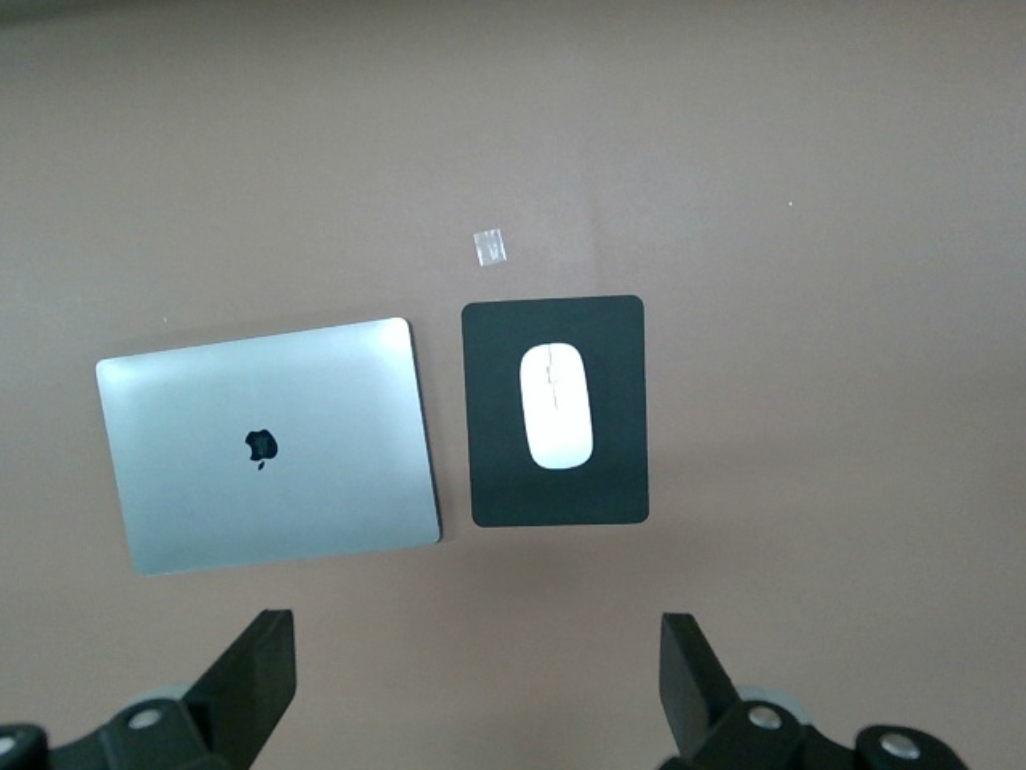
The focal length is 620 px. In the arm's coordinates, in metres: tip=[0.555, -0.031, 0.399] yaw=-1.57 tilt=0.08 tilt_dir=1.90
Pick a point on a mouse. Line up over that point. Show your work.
Mouse: pixel (553, 380)
Going straight down, the gripper lands at: (542, 409)
Error right in the image ≈ 0.011 m
Error up in the image ≈ 0.026 m
Image right, in the arm's axes = (cos(yaw), sin(yaw)) = (cos(-1.57), sin(-1.57)) = (0.001, -1.000)
Image up, in the arm's axes = (-sin(yaw), cos(yaw)) = (1.000, 0.001)
Move = error right * image right + error up * image up = 0.011 * (0.001, -1.000) + 0.026 * (1.000, 0.001) = (0.026, -0.011) m
Goal = tip + move = (0.555, -0.031) + (0.026, -0.011) = (0.581, -0.042) m
Distance to move = sqrt(0.026^2 + (-0.011)^2) = 0.028 m
Lined up already (within 0.02 m)? 0.028 >= 0.02, so no
